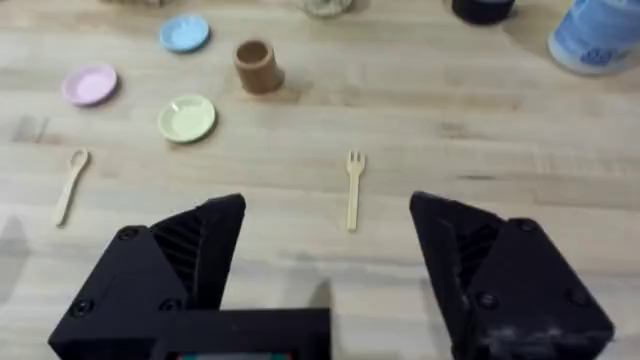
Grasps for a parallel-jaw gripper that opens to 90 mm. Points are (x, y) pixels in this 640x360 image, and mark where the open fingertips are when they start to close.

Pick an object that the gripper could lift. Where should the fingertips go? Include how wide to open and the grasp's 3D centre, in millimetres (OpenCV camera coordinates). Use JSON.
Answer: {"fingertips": [[230, 74], [283, 62]], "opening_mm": 78, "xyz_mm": [-96, -153, 527]}

